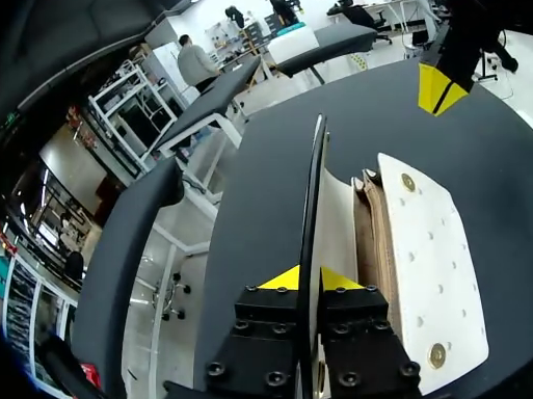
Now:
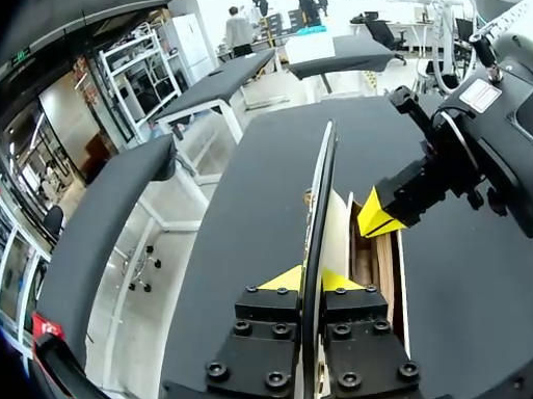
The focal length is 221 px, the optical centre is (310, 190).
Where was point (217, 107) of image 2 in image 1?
[214, 122]
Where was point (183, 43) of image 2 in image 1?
[169, 71]
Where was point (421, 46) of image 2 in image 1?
[402, 22]
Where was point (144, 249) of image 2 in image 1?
[171, 278]
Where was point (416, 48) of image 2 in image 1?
[397, 25]
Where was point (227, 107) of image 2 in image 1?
[224, 120]
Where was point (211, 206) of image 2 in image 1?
[219, 216]
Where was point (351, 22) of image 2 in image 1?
[328, 14]
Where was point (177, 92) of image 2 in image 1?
[173, 120]
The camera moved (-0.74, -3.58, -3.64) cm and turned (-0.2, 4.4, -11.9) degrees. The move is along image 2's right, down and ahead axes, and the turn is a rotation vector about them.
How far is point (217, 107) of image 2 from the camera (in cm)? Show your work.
Same point in image 1: (214, 122)
Lens distortion: too large to triangulate
Depth by eye: about 131.5 cm
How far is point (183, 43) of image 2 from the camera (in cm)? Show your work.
Same point in image 1: (169, 71)
Lens distortion: too large to triangulate
Depth by eye: about 302.5 cm
